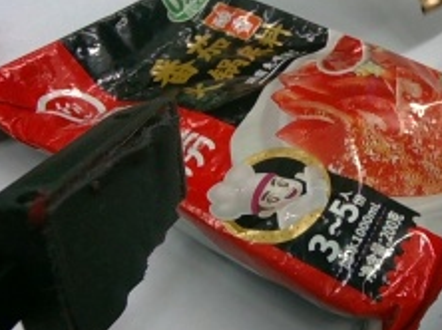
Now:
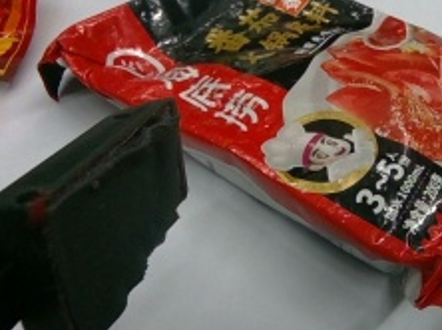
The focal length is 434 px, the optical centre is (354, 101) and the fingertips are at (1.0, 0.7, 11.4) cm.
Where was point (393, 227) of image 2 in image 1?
[348, 276]
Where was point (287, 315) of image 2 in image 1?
out of view
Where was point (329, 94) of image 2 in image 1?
[279, 129]
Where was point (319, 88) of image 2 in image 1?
[269, 122]
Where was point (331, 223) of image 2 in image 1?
[283, 275]
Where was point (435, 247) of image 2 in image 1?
[393, 295]
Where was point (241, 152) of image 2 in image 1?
[185, 201]
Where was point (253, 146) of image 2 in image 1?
[198, 193]
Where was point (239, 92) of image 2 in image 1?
[184, 132]
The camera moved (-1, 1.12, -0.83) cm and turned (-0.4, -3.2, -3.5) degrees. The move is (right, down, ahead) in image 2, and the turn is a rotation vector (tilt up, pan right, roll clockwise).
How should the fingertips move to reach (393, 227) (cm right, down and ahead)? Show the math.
Same point in image 1: (348, 276)
Lens distortion: small
Without the rotation = (348, 276) rotated by (0.4, 3.2, 3.5) degrees = (362, 273)
Shift in y = 273 - 227 = 46 px
Pixels from centre = 273 - 101 = 172 px
Depth = (focal length × move down - pixels from centre × move ahead) / shift = (434 × 1.12 - 172 × (-0.83)) / 46 = (486.08 - (-142.76)) / 46 = 628.84 / 46 = 13.7 cm
Right of the camera = (x - centre x) × depth / focal length = (393 - 354) × 13.7 / 434 = 1.2 cm
Down from the camera = (y - centre y) × depth / focal length = (227 - 101) × 13.7 / 434 = 4.0 cm
From the fingertips = (right, down, depth) - fingertips = (1.2, 4.0, 13.7) - (1.0, 0.7, 11.4) = (0.2, 3.3, 2.3) cm
Between the fingers? no
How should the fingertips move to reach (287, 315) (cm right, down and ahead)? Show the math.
Same point in image 1: out of view, so can't triangulate
Depth ≈ 14.6 cm
Right of the camera = (x - centre x) × depth / focal length = (287 - 354) × 14.6 / 434 = -2.3 cm
Down from the camera = (y - centre y) × depth / focal length = (315 - 101) × 14.6 / 434 = 7.2 cm
From the fingertips = (right, down, depth) - fingertips = (-2.3, 7.2, 14.6) - (1.0, 0.7, 11.4) = (-3.3, 6.5, 3.2) cm
Between the fingers? no
